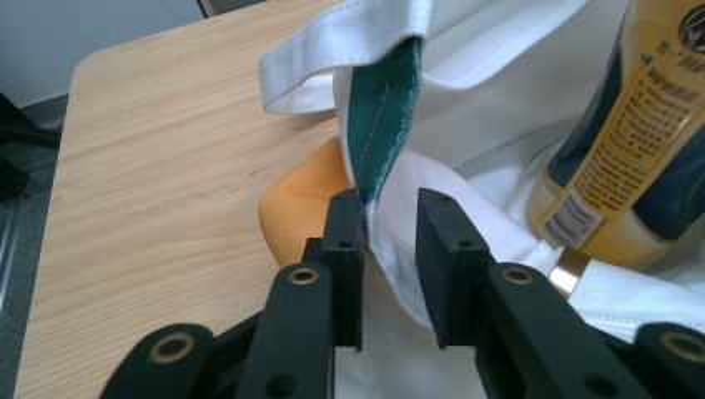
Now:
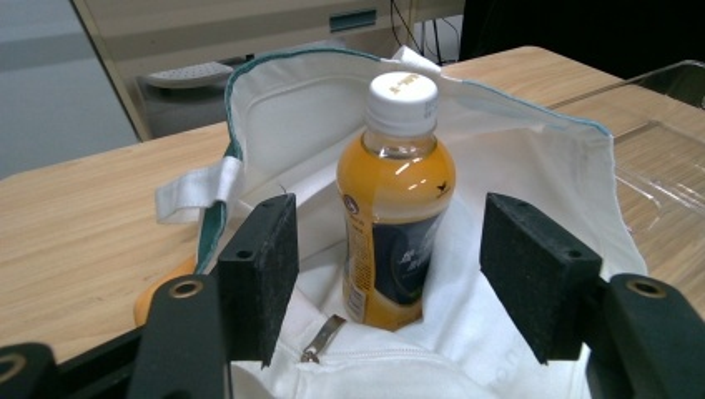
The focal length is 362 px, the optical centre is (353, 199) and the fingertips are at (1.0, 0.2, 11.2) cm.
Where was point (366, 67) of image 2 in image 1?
out of view
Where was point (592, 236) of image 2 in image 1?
out of view
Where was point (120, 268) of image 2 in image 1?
[221, 159]
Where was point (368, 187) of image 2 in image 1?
out of view
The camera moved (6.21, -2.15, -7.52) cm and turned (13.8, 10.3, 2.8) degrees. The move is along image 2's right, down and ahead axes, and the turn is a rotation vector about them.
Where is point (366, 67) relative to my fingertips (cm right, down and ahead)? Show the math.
Match in image 1: out of view, so can't triangulate
Depth by eye ≈ 20.9 cm
Right of the camera = (x - centre x) * depth / focal length = (366 - 353) * 20.9 / 362 = 0.8 cm
Down from the camera = (y - centre y) * depth / focal length = (67 - 199) * 20.9 / 362 = -7.6 cm
From the fingertips = (right, down, depth) - fingertips = (0.8, -7.6, 20.9) - (1.0, 0.2, 11.2) = (-0.2, -7.8, 9.7) cm
Between the fingers? no
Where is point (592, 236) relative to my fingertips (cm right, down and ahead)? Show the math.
Match in image 1: out of view, so can't triangulate
Depth by eye ≈ 24.0 cm
Right of the camera ≈ 16.0 cm
Down from the camera ≈ 2.5 cm
From the fingertips = (right, down, depth) - fingertips = (16.0, 2.5, 24.0) - (1.0, 0.2, 11.2) = (15.0, 2.3, 12.8) cm
Between the fingers? no
